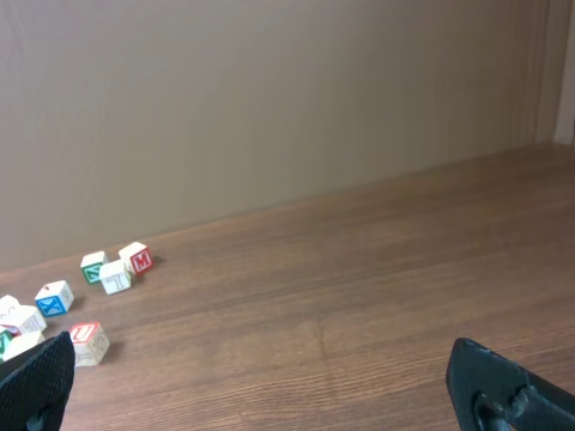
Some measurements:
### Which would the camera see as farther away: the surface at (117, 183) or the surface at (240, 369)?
surface at (117, 183)

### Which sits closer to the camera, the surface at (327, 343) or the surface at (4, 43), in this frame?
surface at (327, 343)

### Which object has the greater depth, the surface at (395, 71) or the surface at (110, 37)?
surface at (395, 71)

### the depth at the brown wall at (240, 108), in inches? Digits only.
22.3

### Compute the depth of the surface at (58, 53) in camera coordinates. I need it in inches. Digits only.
19.5

